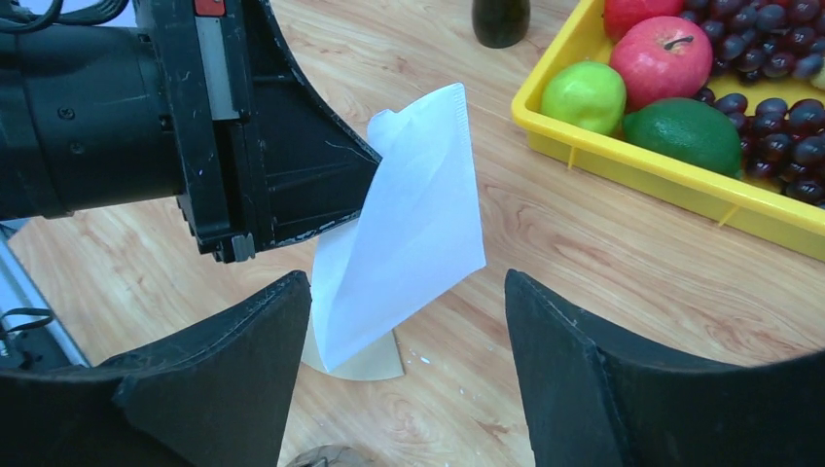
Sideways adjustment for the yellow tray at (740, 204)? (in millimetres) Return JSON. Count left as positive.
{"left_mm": -238}
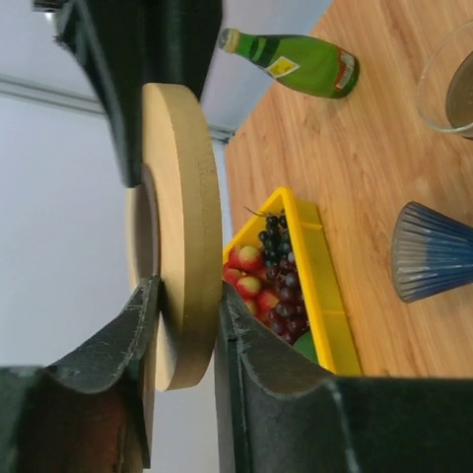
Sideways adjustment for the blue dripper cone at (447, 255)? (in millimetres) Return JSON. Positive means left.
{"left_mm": -217}
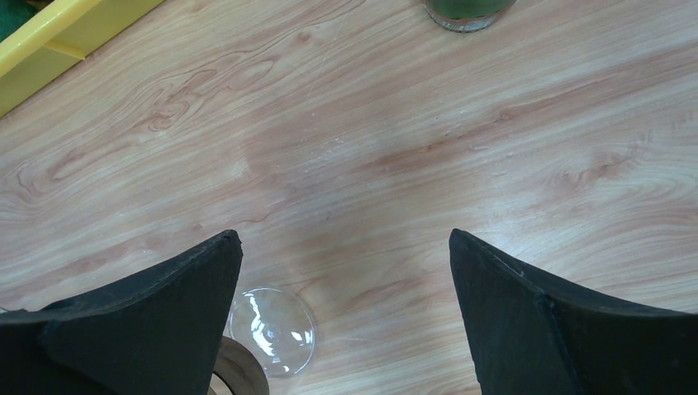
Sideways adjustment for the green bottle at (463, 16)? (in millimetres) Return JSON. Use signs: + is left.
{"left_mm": -74}
